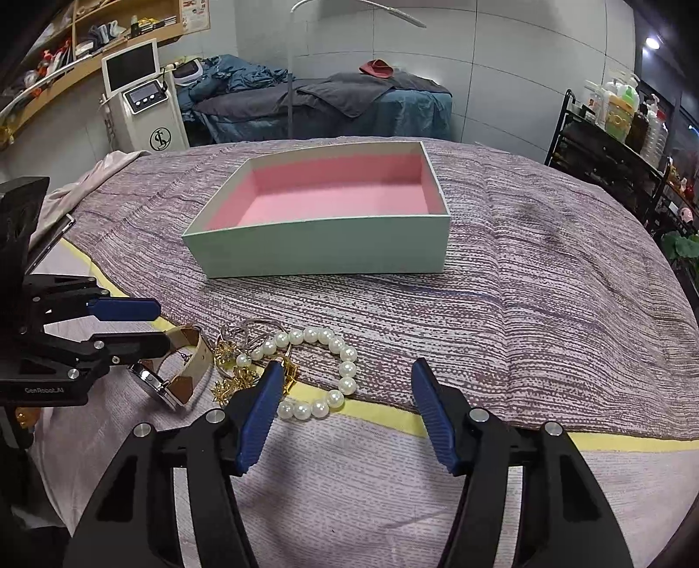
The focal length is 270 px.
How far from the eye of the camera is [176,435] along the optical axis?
6.4 cm

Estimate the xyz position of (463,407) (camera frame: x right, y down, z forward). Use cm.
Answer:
(3.8, 3.8, 7.8)

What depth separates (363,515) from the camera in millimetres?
88

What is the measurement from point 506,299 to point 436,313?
0.180 ft

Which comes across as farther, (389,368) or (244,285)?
(244,285)

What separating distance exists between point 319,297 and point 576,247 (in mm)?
249

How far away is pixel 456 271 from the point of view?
0.18m

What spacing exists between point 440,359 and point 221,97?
187.4 centimetres

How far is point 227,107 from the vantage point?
1.10 m

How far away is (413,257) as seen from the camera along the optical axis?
0.17 meters

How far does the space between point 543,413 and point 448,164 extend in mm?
297

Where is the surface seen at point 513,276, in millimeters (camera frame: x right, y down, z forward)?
(125, -14, 176)

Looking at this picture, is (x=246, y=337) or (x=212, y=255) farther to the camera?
(x=212, y=255)

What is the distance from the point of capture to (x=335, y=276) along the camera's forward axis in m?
0.20

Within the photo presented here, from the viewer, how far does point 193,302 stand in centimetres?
19.8

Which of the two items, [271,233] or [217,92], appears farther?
[217,92]

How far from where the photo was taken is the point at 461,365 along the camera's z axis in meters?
0.14
